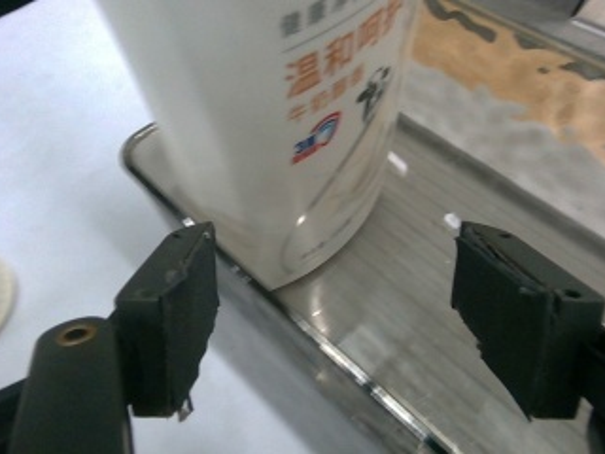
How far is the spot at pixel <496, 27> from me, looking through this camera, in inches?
~6.9 in.
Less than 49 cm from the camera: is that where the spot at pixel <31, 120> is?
Yes.
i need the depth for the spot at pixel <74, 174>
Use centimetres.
~23.2 cm.
